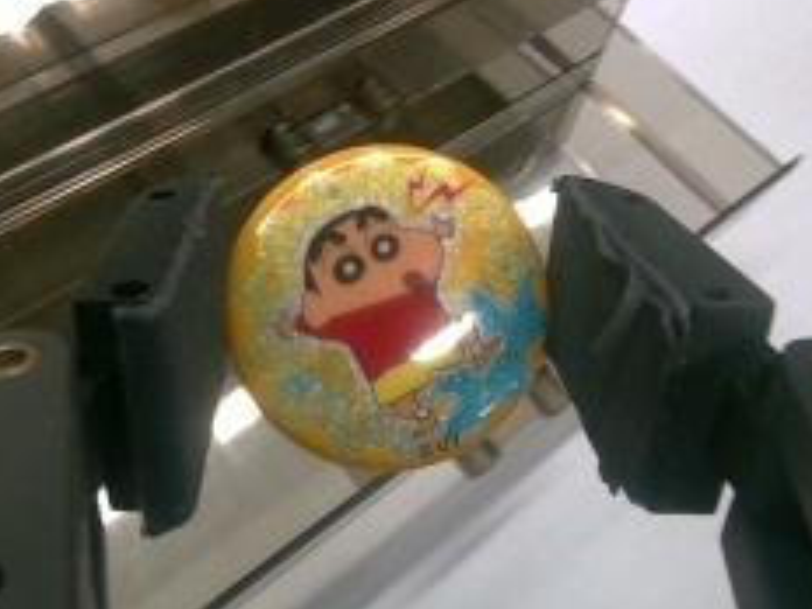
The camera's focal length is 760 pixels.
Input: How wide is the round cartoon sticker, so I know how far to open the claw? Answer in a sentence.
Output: I'd estimate 4.0 centimetres.
